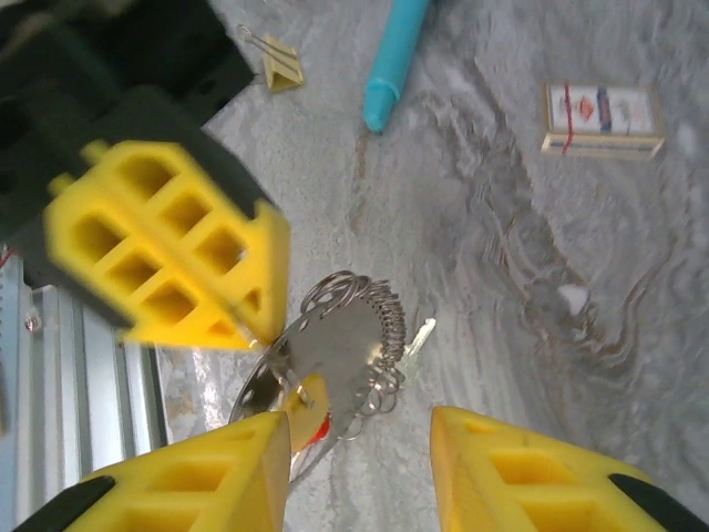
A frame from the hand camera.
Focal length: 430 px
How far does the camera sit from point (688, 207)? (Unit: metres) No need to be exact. approximately 0.32 metres
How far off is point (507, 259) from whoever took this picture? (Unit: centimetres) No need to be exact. approximately 32 centimetres
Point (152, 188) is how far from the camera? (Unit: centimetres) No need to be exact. approximately 11 centimetres
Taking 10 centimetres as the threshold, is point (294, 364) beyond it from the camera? yes
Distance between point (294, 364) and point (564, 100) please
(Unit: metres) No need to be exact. approximately 0.34 metres
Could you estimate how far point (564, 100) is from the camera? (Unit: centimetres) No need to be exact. approximately 36 centimetres
